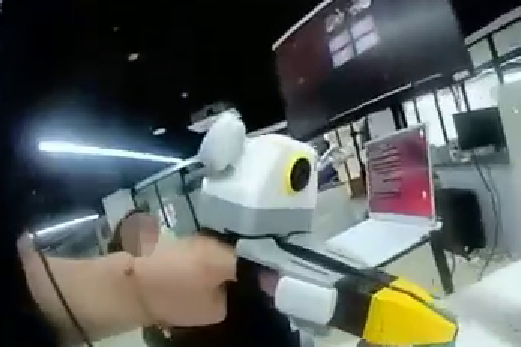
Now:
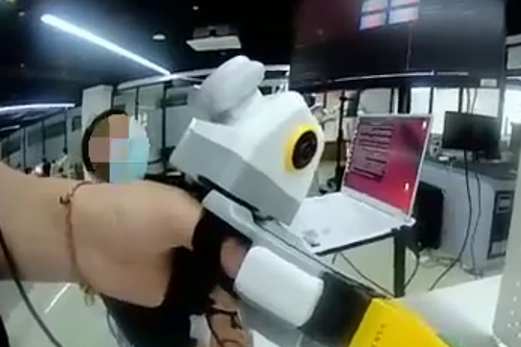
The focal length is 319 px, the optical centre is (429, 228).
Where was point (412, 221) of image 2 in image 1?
[438, 225]
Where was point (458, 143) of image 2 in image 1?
[474, 141]
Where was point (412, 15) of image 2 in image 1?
[374, 39]
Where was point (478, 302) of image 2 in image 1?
[516, 280]
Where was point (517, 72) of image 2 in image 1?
[509, 56]
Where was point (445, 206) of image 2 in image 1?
[481, 206]
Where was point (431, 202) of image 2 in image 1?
[466, 204]
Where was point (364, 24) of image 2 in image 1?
[336, 62]
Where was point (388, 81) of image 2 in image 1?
[377, 105]
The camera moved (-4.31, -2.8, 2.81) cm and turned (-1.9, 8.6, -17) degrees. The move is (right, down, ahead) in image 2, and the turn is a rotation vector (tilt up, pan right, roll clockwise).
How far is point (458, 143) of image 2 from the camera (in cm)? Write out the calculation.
Match in image 1: (474, 141)
Lens distortion: small
Corrected for the turn = (474, 141) rotated by (1.9, -8.6, 17) degrees = (451, 141)
Shift in x = 451 − 458 = -7 px, too small to triangulate
Depth by eye ≈ 287.3 cm
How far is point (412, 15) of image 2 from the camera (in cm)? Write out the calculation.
Match in image 1: (374, 39)
Lens distortion: too large to triangulate
Depth by eye ≈ 56.1 cm
